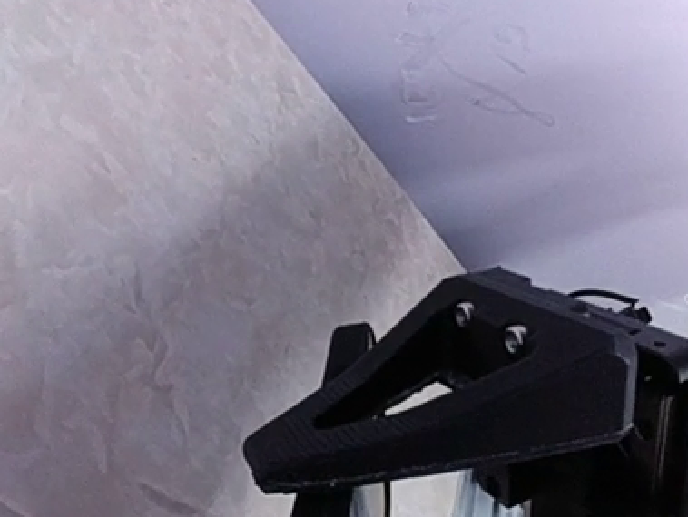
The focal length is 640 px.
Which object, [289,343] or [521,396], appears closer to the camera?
[521,396]

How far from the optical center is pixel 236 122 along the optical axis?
45.2 cm

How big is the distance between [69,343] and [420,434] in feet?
0.629

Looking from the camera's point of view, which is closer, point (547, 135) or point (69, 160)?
point (69, 160)

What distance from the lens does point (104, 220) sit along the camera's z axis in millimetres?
311

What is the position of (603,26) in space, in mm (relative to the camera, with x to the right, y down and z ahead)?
(251, -236, 574)

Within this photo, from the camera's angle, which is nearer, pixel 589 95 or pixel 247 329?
pixel 247 329

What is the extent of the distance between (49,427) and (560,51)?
0.567 metres

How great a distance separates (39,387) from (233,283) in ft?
0.477

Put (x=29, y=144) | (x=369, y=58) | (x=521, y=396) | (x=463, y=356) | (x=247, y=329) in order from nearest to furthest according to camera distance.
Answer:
(x=521, y=396)
(x=463, y=356)
(x=29, y=144)
(x=247, y=329)
(x=369, y=58)

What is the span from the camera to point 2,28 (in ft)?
1.026

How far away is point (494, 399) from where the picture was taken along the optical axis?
0.391 ft

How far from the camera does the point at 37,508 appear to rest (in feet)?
0.677

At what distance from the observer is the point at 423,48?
0.633 meters

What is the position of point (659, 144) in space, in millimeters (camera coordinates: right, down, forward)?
(330, -126, 614)

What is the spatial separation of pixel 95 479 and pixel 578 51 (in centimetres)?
57.3

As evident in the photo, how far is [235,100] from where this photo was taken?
18.36 inches

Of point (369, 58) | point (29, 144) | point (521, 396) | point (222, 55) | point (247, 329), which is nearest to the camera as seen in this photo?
point (521, 396)

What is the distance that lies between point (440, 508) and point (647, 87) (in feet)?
1.527

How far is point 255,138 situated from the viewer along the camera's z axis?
0.463m

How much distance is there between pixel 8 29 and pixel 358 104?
0.416 m

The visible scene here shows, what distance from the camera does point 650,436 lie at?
0.453ft

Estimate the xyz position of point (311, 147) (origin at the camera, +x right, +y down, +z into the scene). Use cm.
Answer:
(-2.7, -9.0, 52.1)
